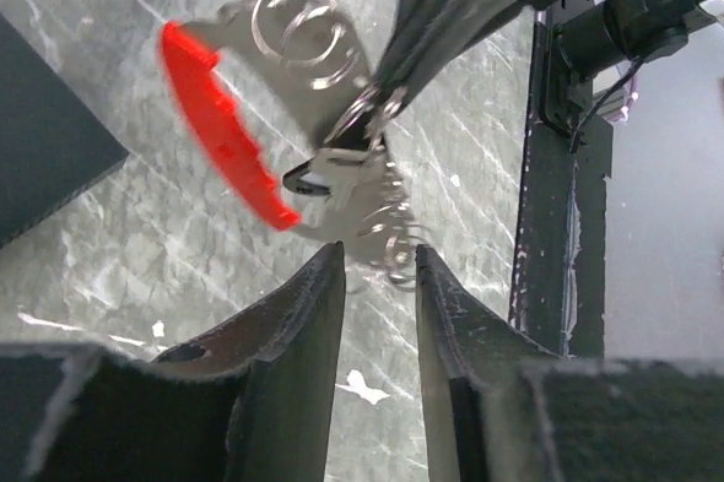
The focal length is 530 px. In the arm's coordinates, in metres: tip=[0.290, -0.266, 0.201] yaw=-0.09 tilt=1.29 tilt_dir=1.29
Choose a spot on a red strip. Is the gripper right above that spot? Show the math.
Red strip: at (210, 110)
Going straight down, the gripper lands at: (211, 314)
Error right in the image ≈ -0.041 m
Error up in the image ≈ 0.060 m
Image right, in the arm's axes = (cos(yaw), sin(yaw)) = (cos(-0.09), sin(-0.09)) = (0.996, -0.090)
Image up, in the arm's axes = (-sin(yaw), cos(yaw)) = (0.090, 0.996)
Move = error right × image right + error up × image up = -0.041 × (0.996, -0.090) + 0.060 × (0.090, 0.996) = (-0.035, 0.063) m
Goal = tip + move = (0.290, -0.266) + (-0.035, 0.063) = (0.255, -0.203) m
Length of the move = √((-0.035)² + 0.063²) = 0.072 m
Lined up (within 0.02 m)? 0.072 ≥ 0.02, so no
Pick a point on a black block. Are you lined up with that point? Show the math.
Black block: at (0, 147)
Going straight down, the gripper lands at: (211, 314)
Error right in the image ≈ -0.111 m
Error up in the image ≈ 0.064 m
Image right, in the arm's axes = (cos(yaw), sin(yaw)) = (cos(-0.09), sin(-0.09)) = (0.996, -0.090)
Image up, in the arm's axes = (-sin(yaw), cos(yaw)) = (0.090, 0.996)
Move = error right × image right + error up × image up = -0.111 × (0.996, -0.090) + 0.064 × (0.090, 0.996) = (-0.105, 0.074) m
Goal = tip + move = (0.290, -0.266) + (-0.105, 0.074) = (0.185, -0.192) m
Length of the move = √((-0.105)² + 0.074²) = 0.128 m
Lined up (within 0.02 m)? 0.128 ≥ 0.02, so no
